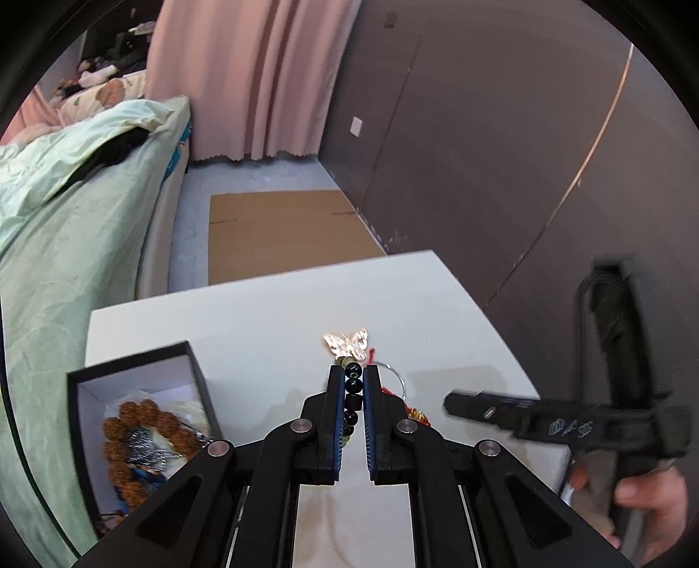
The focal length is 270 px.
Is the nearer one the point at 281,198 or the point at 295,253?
the point at 295,253

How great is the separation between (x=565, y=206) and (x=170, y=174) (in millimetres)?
1115

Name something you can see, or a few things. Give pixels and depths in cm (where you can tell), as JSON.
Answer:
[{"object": "open black box", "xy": [140, 420], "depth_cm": 12.6}, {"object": "green cover", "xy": [66, 245]}, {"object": "beaded bracelet", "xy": [353, 387]}]

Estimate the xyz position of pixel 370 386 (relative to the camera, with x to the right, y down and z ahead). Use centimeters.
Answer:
(0.8, 3.4, 10.6)

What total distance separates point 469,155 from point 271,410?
0.757 metres

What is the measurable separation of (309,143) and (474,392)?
158.5 cm

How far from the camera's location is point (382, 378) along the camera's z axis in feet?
0.742

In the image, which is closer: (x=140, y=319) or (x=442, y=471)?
(x=442, y=471)

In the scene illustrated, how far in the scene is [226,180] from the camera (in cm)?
117.1

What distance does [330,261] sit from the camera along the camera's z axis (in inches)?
37.31

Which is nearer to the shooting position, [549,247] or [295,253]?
[549,247]

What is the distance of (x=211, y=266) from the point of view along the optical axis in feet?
2.651

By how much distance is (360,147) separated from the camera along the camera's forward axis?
109.1cm

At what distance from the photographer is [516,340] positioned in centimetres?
59.0

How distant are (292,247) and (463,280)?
600 mm

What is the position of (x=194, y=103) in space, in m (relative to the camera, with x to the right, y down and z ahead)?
(-0.788, -1.003, 0.892)

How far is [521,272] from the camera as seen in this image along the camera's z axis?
1.815ft

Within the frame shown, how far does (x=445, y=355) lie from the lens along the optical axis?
0.255 m
